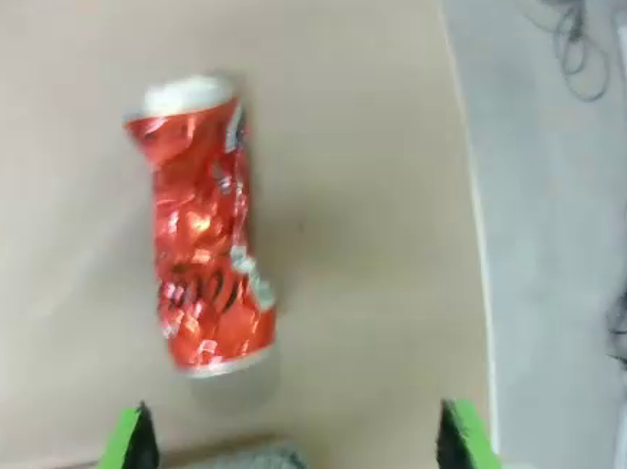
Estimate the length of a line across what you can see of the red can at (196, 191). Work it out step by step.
Actual size ≈ 12.8 cm
Edges: (178, 82), (228, 372)
Apparent size = sqrt((228 - 178)^2 + (372 - 82)^2) = 294 px
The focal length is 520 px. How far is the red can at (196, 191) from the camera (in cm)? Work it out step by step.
Distance = focal length * actual size / apparent size = 520 * 12.8 / 294 = 22.6 cm
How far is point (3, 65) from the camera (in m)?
0.227
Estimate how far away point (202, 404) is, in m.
0.288
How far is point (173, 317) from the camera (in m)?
0.229
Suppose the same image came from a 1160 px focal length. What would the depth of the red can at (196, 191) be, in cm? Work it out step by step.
Distance = focal length * actual size / apparent size = 1160 * 12.8 / 294 = 50.5 cm
